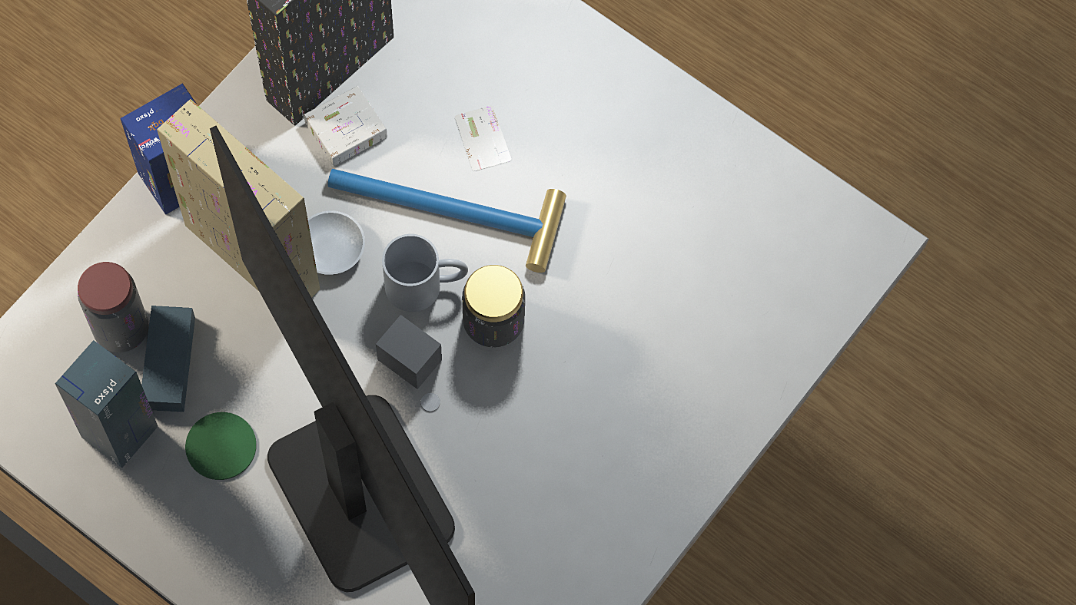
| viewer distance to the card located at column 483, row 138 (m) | 3.1 |
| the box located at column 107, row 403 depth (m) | 2.8 |
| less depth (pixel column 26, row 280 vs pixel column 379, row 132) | pixel column 379, row 132 |
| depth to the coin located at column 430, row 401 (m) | 3.0 |
